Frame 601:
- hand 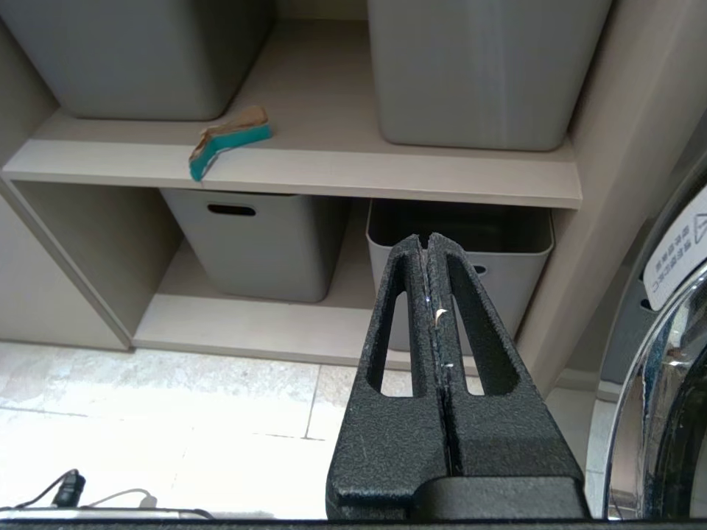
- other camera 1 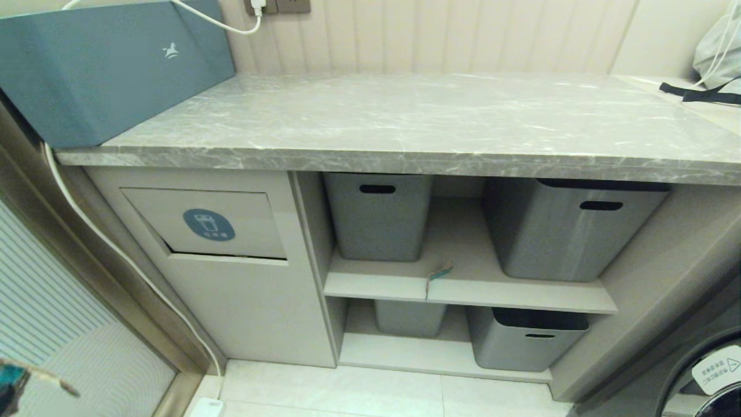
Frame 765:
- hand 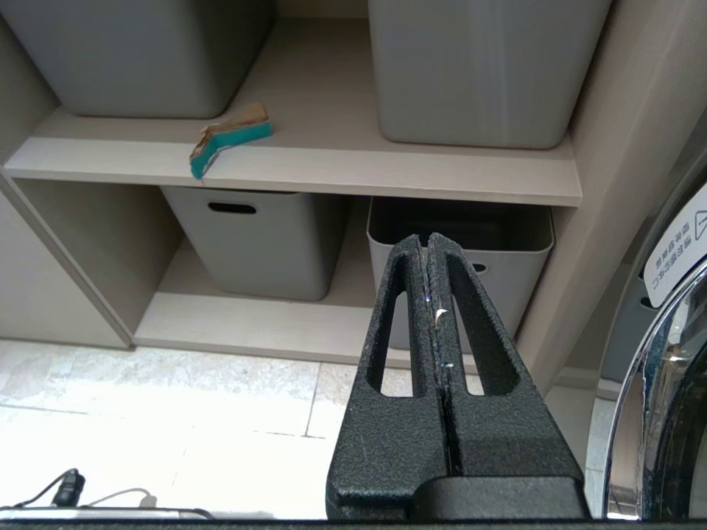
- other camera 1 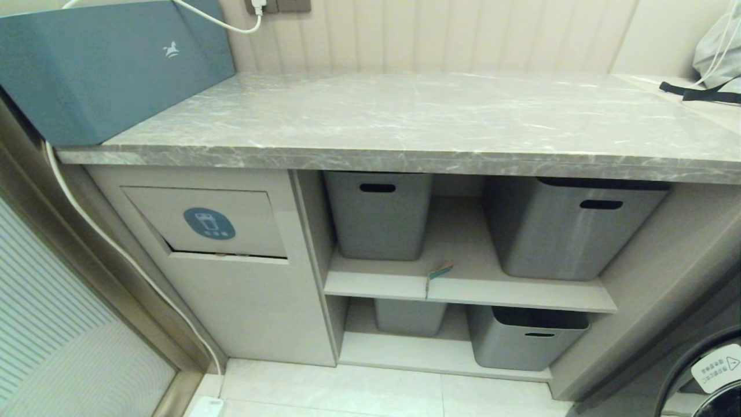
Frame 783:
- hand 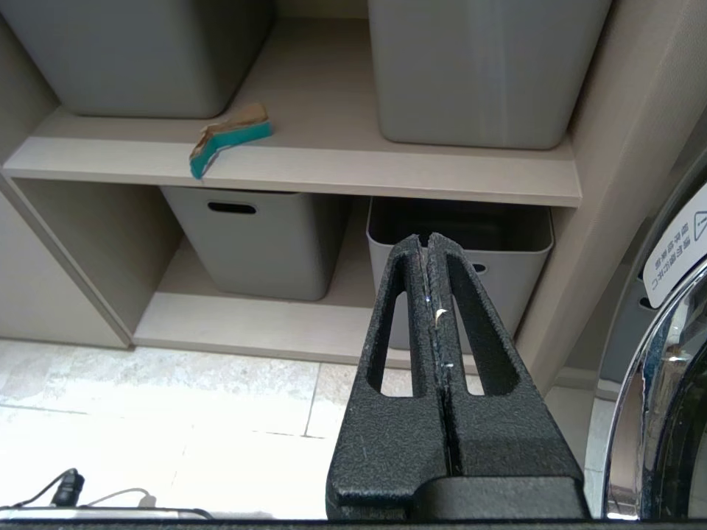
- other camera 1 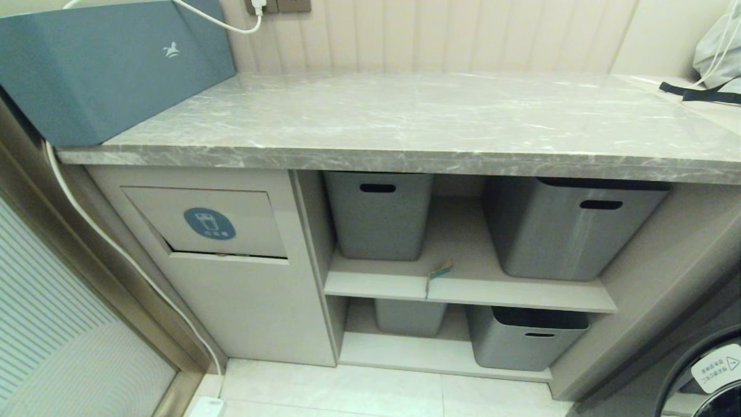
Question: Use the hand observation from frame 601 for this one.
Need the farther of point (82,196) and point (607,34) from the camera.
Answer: Point (82,196) is the farther one.

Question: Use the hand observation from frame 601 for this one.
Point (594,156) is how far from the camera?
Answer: That's 19.6 inches.

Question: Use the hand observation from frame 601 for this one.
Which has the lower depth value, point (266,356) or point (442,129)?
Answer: Point (442,129) is in front.

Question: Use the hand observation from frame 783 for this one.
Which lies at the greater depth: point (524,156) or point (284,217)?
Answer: Farther: point (284,217)

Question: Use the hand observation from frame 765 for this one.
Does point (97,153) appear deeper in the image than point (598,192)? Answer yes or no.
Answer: yes

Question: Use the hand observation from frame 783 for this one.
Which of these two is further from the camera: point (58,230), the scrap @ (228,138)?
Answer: I think point (58,230).

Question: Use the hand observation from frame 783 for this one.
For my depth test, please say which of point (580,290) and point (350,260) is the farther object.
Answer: Point (350,260) lies farther out.

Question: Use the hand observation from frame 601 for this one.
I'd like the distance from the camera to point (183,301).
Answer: About 38.9 inches.

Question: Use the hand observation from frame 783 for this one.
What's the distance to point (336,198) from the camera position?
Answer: It's roughly 36.1 inches from the lens.

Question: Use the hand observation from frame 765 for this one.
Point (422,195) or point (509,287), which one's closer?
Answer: Looks like point (422,195).

